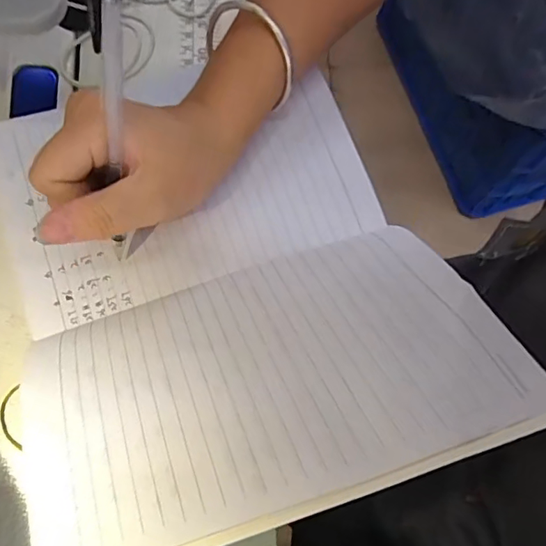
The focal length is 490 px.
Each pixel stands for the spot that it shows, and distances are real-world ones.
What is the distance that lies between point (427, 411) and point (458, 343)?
36 mm

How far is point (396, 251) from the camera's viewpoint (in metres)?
0.27

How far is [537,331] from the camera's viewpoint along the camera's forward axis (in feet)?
0.78

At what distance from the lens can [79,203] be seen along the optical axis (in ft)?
0.70

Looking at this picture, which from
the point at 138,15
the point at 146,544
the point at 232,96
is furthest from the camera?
the point at 138,15

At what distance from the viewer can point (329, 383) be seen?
0.699 feet

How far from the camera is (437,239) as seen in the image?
1.10m

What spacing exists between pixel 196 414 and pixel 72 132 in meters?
0.14

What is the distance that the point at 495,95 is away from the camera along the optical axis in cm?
86.7

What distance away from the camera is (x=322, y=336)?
9.20 inches

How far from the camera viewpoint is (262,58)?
0.27m

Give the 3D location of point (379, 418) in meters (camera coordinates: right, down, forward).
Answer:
(0.042, 0.060, 0.197)

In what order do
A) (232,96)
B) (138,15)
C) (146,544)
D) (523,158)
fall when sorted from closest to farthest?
(146,544) < (232,96) < (138,15) < (523,158)

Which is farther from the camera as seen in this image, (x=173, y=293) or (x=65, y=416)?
(x=173, y=293)

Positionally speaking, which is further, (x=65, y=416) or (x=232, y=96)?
(x=232, y=96)

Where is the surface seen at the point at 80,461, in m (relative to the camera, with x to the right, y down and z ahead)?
(-0.080, 0.078, 0.186)

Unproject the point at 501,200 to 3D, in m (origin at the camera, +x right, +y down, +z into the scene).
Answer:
(0.439, -0.131, 1.060)

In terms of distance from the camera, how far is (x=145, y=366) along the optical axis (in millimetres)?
221

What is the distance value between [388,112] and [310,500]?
3.764 ft

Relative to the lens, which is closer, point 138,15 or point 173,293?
point 173,293

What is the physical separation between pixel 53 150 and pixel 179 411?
13.0 centimetres

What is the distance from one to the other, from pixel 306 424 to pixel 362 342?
0.05 metres

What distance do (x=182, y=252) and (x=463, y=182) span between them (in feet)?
3.15
